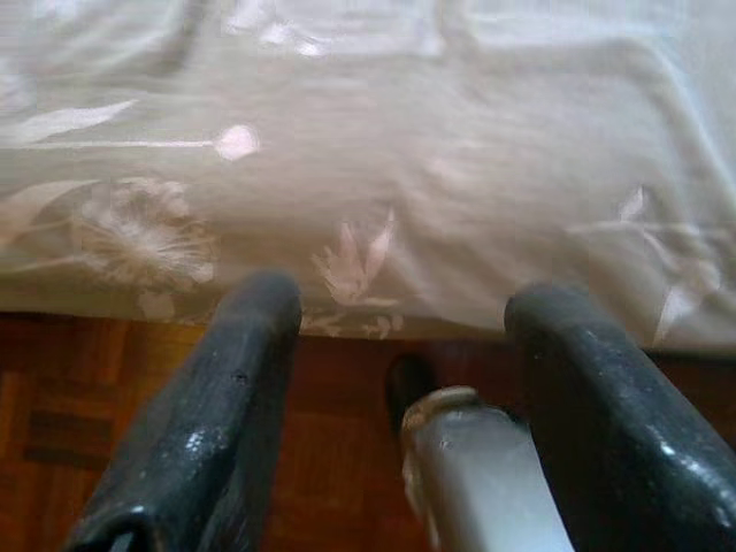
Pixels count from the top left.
**Question:** distance camera the surface at x=644, y=85
Use mm.
**Answer:** Its depth is about 242 mm.

**Question:** What depth does the camera see the surface at x=319, y=54 at? Use mm.
**Answer:** It's 253 mm away.

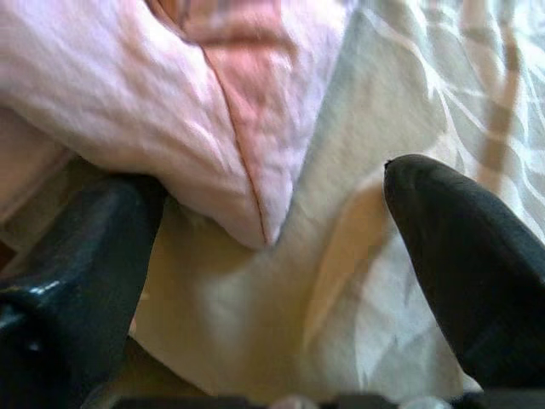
**Question:** distance camera the surface at x=206, y=54
Use mm.
**Answer:** Its depth is about 68 mm.

**Question:** What depth does the camera see the surface at x=445, y=370 at? Use mm.
**Answer:** It's 104 mm away.

